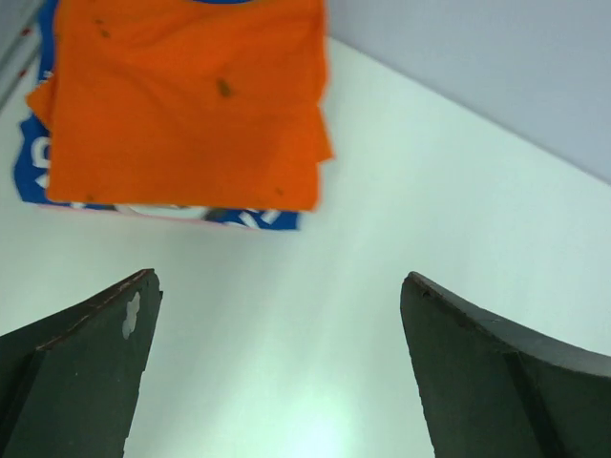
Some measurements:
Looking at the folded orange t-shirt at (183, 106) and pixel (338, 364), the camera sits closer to the folded orange t-shirt at (183, 106).
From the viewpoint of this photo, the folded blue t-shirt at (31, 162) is 13 inches away.
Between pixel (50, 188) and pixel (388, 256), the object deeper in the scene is pixel (388, 256).
